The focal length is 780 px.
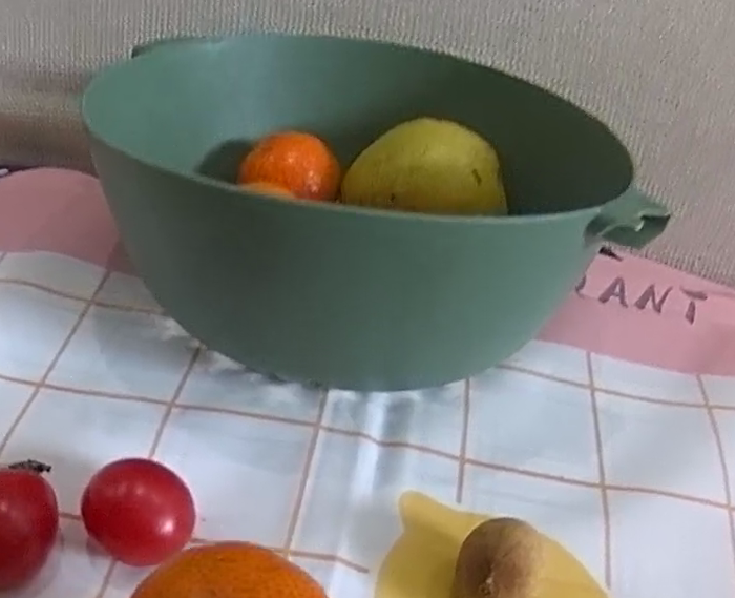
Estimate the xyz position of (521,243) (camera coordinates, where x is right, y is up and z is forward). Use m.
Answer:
(0.041, 0.016, 0.207)

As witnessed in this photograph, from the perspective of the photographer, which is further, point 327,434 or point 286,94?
point 286,94

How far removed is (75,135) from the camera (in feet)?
1.336

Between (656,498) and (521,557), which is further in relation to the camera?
(656,498)

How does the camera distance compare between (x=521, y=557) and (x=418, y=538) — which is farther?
(x=418, y=538)

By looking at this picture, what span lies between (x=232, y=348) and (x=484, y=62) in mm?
213

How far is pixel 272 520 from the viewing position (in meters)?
0.220

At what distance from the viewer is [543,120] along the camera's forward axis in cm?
32.2

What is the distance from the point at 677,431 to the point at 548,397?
0.167 feet

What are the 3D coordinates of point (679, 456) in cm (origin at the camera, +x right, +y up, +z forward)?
(11.3, -5.1, 26.2)

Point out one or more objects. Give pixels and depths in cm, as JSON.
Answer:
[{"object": "green bowl", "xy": [347, 310], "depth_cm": 21.6}, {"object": "pear", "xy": [425, 168], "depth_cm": 30.7}]

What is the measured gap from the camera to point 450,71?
1.143 ft

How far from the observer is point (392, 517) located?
227mm

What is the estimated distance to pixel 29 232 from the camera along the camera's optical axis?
0.321m

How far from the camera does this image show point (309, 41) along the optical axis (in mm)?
349

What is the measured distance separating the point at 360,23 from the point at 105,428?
238 mm

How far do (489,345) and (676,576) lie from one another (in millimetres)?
93

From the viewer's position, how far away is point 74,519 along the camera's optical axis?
0.214m
